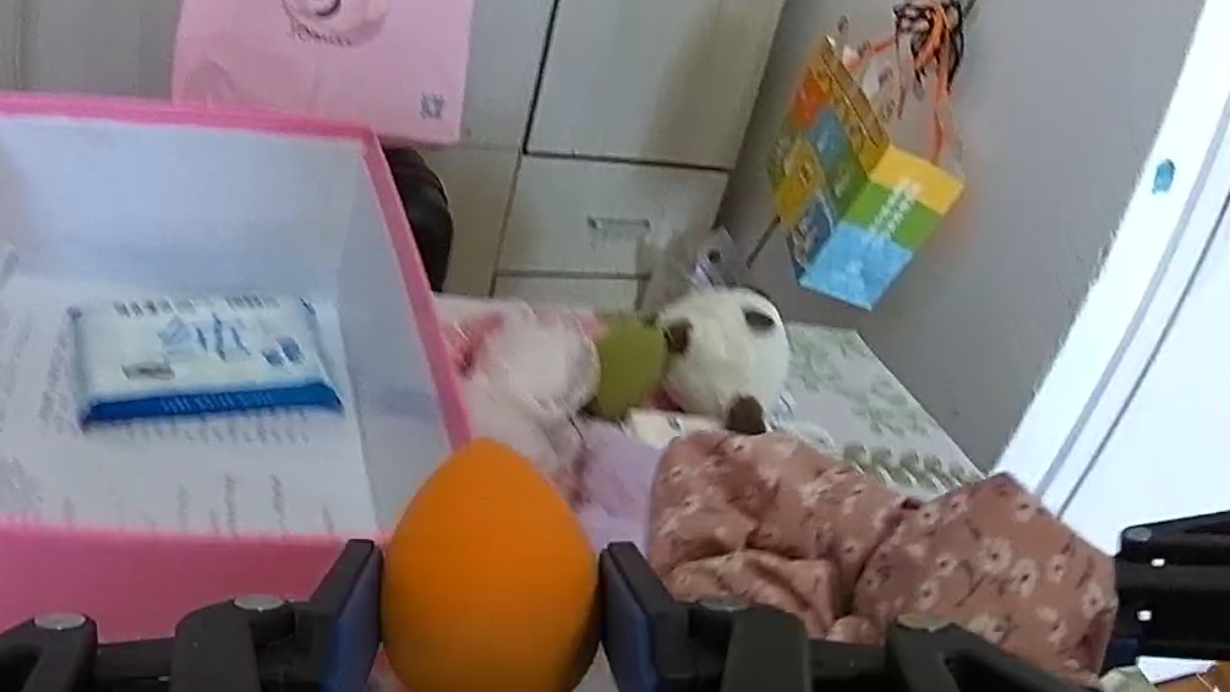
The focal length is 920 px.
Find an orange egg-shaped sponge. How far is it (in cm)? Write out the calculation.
Location: (488, 564)
Edges: (383, 579), (595, 579)
Span in pixels = 595 - 383 = 212 px
Physical span ≈ 3.1 cm
Distance from the camera = focal length × physical span / span in pixels = 920 × 3.1 / 212 = 13.5 cm
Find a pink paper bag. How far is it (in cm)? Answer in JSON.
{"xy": [326, 10], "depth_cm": 91.4}
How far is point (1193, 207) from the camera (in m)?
0.672
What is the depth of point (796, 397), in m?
0.533
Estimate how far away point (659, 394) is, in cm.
47.2
